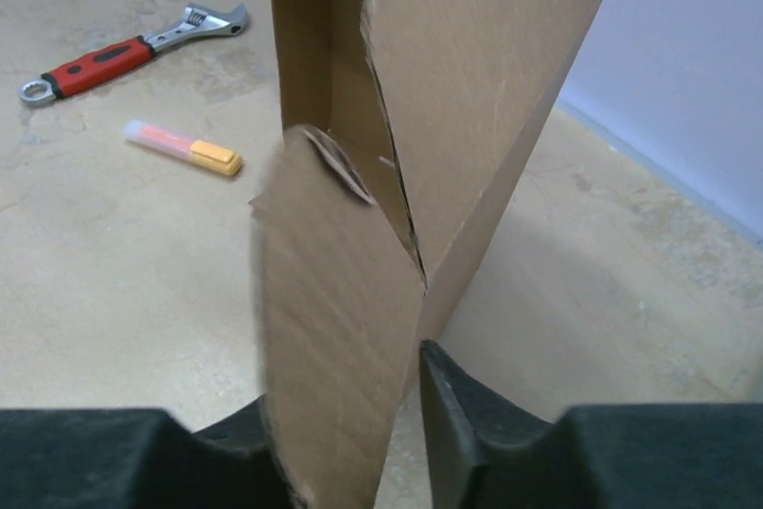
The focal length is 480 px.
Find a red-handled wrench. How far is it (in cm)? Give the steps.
Location: (111, 62)
Edges: (19, 91), (245, 7)
Size in the image = √((245 − 19)² + (91 − 7)²) = 241 px
Real size ≈ 25.2 cm
Depth = focal length × real size / size in the image = 480 × 25.2 / 241 = 50.2 cm
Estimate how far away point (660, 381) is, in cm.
37.5
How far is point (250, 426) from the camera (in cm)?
8.1
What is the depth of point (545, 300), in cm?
40.5
